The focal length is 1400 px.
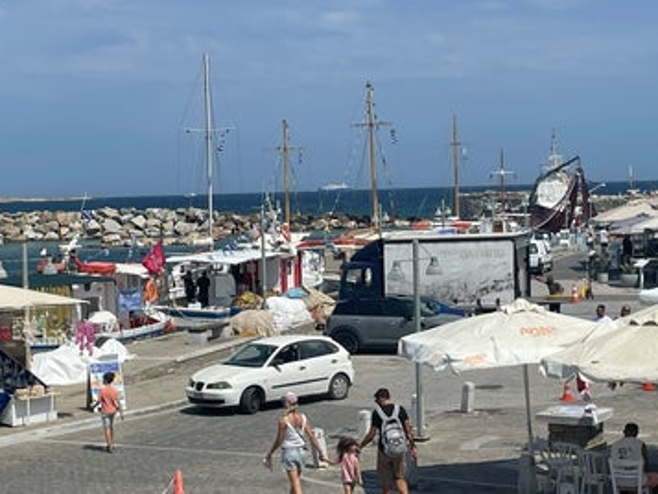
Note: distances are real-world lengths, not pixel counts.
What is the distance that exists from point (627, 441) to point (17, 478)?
8.26 metres

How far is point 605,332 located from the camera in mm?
14563

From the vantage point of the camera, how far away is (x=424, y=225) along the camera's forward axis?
70633 mm

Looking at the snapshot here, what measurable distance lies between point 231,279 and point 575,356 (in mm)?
30040

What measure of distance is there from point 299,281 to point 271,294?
437 cm

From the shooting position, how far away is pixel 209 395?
23.4 meters

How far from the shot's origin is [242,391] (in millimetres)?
23311

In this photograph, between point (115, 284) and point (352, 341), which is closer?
point (352, 341)

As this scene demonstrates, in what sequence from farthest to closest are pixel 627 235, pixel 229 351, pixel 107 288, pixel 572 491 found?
pixel 627 235
pixel 107 288
pixel 229 351
pixel 572 491

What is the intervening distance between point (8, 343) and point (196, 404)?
3.42 metres

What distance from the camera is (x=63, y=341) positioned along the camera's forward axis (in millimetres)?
30130

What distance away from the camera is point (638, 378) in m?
13.0

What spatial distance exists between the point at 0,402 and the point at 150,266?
1839 cm

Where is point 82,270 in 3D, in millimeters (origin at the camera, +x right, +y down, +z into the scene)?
(-7328, 684, 41313)

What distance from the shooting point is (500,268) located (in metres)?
37.6

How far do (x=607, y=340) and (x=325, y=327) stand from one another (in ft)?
62.7

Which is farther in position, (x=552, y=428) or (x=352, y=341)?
(x=352, y=341)

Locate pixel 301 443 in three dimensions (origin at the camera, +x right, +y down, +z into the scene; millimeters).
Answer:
(-315, 2236, 15896)

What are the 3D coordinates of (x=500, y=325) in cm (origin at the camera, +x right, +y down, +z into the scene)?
(199, 91, 1622)

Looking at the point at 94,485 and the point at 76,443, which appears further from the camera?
the point at 76,443

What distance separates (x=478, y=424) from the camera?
21.6 meters

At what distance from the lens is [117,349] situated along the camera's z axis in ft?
84.8

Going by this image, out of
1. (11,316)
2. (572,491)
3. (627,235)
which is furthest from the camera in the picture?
(627,235)
